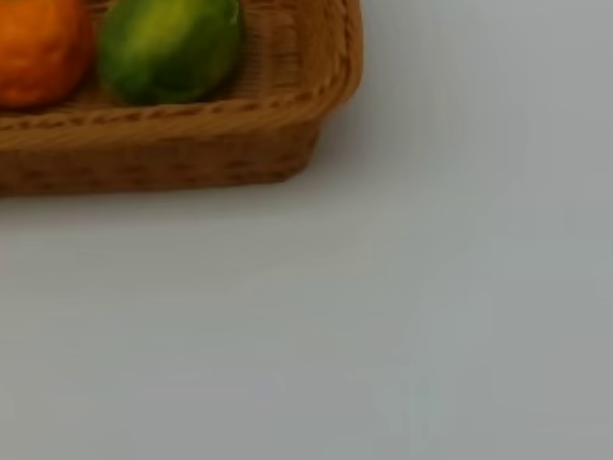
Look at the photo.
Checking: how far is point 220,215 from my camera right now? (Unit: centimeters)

approx. 53.4 cm

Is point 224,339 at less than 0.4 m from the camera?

no

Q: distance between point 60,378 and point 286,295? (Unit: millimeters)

approx. 104 mm

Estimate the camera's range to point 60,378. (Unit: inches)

approx. 18.6 in

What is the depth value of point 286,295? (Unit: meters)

approx. 0.496 m

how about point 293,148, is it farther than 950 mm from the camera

no

